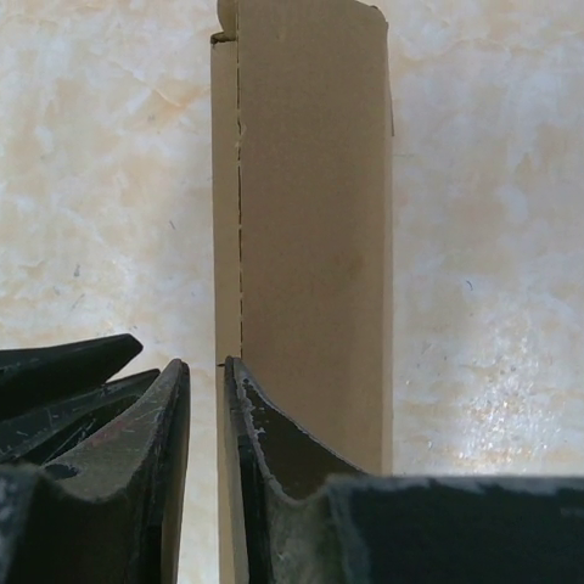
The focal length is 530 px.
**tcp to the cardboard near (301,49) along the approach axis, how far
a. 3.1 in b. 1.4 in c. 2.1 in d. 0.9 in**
a.

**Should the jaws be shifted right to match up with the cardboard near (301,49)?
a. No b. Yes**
b.

